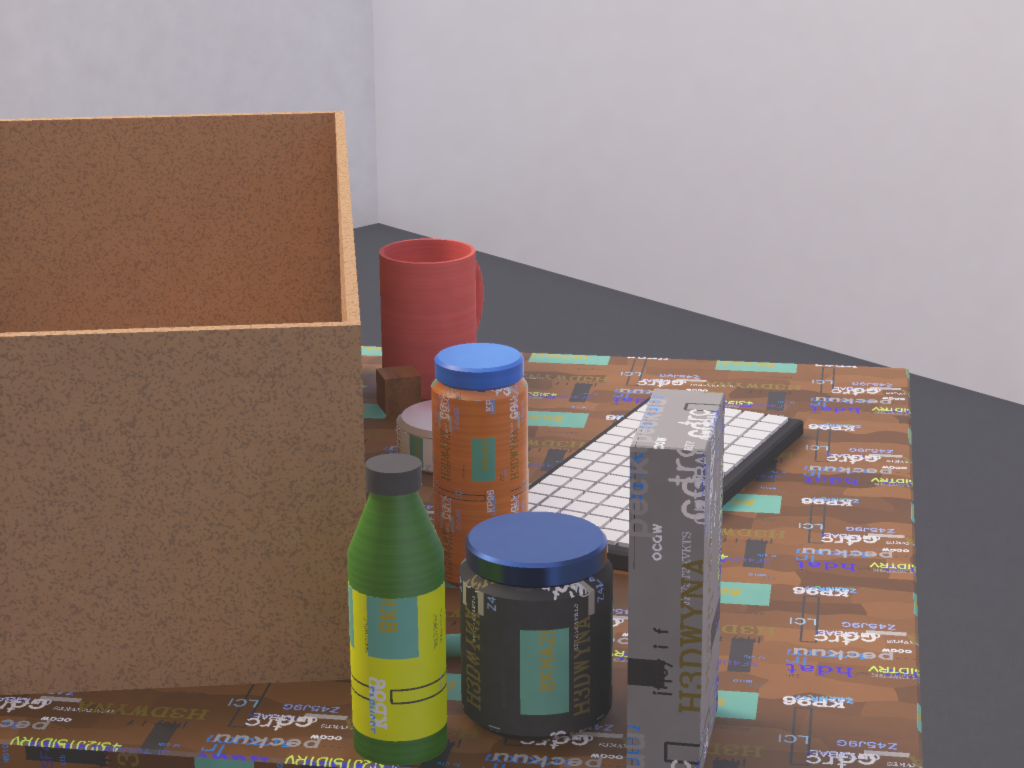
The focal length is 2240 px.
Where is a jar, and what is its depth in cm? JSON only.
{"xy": [536, 625], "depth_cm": 122.8}
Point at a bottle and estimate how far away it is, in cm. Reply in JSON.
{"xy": [397, 620], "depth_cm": 120.3}
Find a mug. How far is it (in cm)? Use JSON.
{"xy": [427, 302], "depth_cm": 179.3}
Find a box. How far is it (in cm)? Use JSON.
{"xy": [674, 578], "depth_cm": 117.1}
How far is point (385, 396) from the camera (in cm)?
177.8
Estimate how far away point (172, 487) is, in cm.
128.5
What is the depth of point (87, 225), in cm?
183.5
